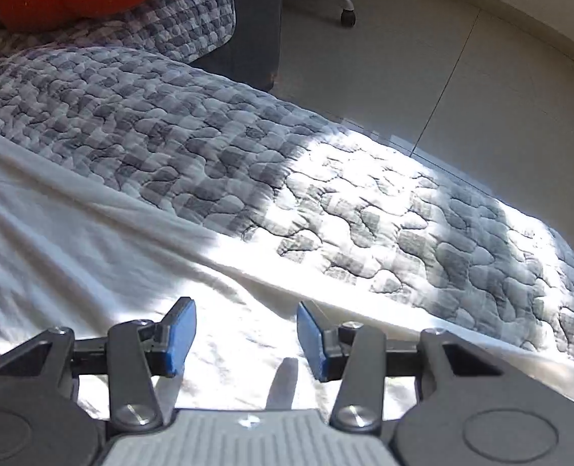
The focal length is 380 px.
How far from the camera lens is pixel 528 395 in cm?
5.6

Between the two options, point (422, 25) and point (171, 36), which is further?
point (422, 25)

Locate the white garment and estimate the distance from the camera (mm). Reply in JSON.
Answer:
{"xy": [50, 229], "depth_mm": 203}

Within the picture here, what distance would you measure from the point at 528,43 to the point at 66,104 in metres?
1.87

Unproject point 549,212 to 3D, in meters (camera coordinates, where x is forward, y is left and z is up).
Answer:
(0.785, -0.672, 0.040)

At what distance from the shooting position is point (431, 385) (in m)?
0.07

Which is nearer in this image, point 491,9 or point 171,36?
point 171,36

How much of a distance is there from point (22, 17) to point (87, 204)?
33.2 cm

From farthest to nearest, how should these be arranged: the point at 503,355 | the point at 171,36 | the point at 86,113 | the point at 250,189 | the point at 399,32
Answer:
the point at 399,32 > the point at 171,36 > the point at 86,113 > the point at 250,189 > the point at 503,355

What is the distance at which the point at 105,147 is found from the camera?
247 mm

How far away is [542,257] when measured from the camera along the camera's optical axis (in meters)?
0.22

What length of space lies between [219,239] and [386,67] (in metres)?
1.04

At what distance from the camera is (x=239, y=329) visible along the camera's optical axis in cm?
18.0

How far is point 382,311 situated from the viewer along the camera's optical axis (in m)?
0.19

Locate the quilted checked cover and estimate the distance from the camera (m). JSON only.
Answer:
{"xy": [369, 203], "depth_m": 0.226}

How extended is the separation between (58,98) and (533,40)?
1.97 metres

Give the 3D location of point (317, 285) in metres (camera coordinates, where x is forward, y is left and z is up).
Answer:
(0.195, -0.016, -0.027)

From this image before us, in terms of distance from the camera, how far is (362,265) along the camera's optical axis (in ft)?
0.67

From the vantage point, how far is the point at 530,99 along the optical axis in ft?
3.47
